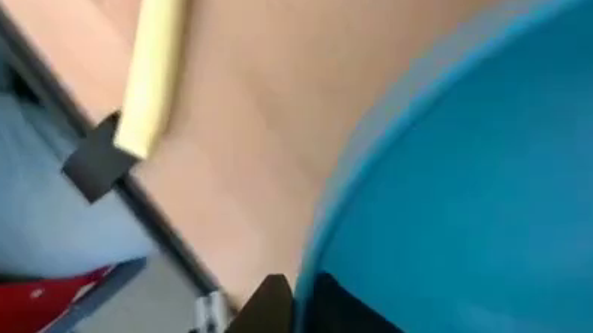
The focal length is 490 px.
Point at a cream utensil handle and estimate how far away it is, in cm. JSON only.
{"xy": [157, 50], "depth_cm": 19.5}
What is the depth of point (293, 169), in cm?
20.4
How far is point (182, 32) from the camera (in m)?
0.19
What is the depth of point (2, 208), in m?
0.57
